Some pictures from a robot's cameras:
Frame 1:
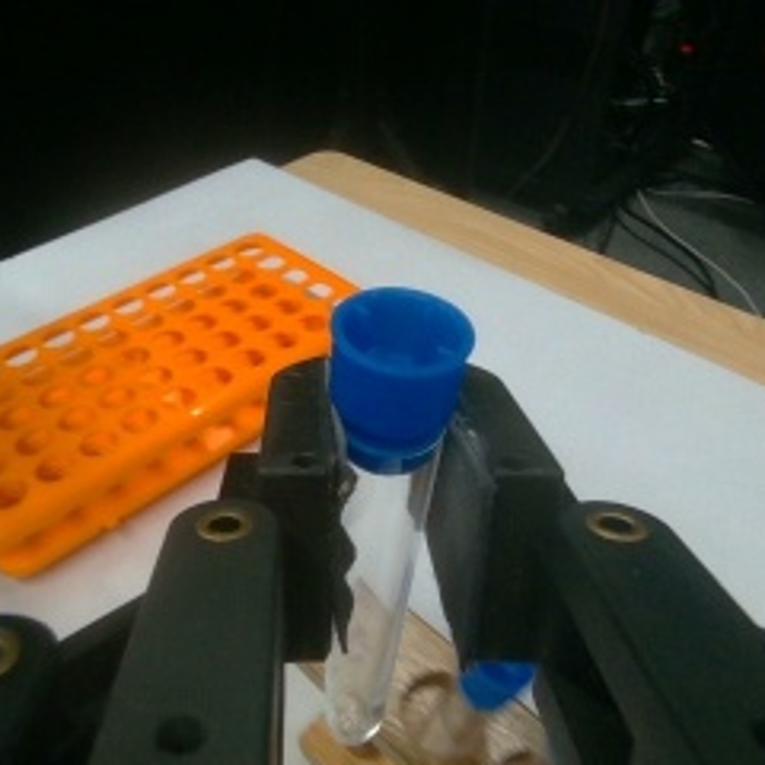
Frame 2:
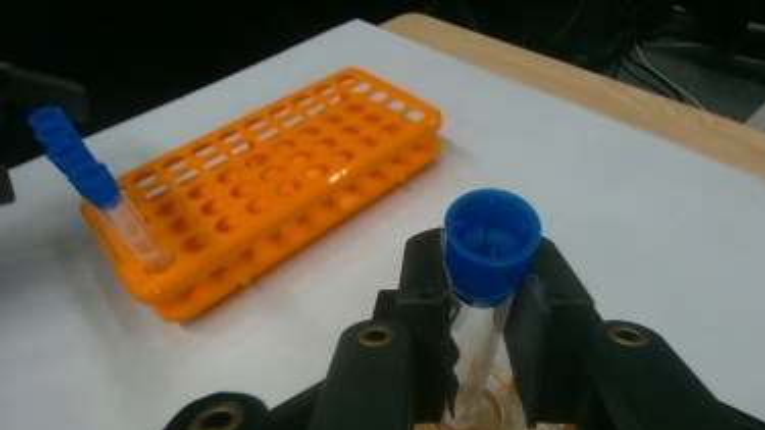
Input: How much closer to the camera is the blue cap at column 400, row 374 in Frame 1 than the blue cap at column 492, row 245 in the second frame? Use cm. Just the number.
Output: 2.1
